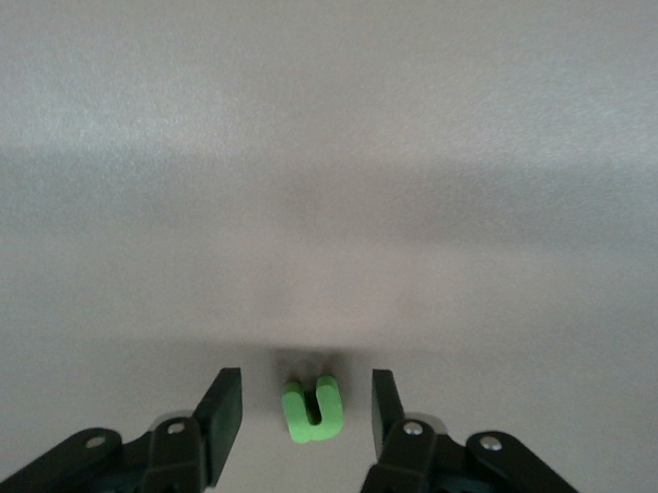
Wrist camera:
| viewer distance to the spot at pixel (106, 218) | 166 mm |
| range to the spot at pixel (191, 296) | 171 mm |
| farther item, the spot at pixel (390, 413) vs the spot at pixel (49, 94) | The spot at pixel (49, 94) |
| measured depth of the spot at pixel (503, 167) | 158 mm |
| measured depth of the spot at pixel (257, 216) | 164 mm |
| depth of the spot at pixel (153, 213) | 165 mm |
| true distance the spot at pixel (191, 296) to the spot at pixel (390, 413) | 92 mm |
